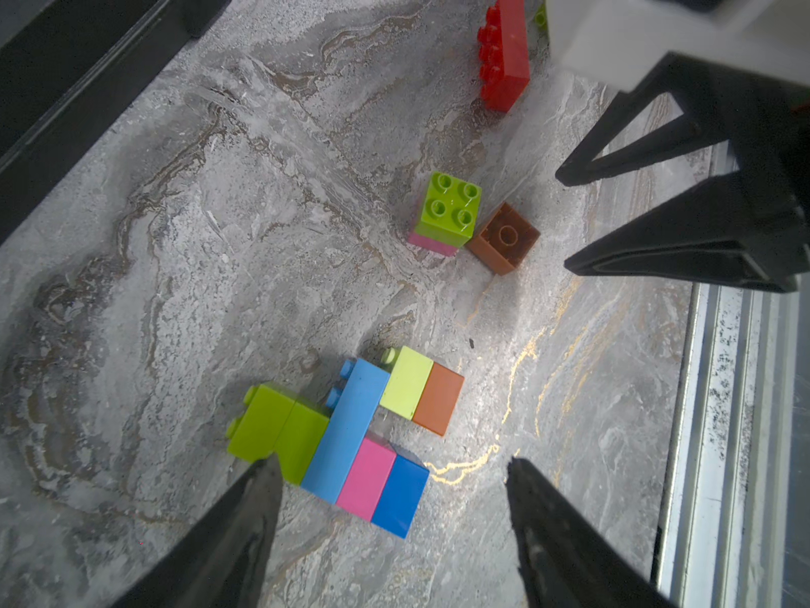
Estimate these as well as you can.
Within 3cm, is the end effector aimed at the lego assembly @ column 352, row 438? Reply YES or NO. NO
In this picture, how far from the camera is the lego assembly @ column 352, row 438 (centimeters)? No need to be exact. 17cm, roughly.
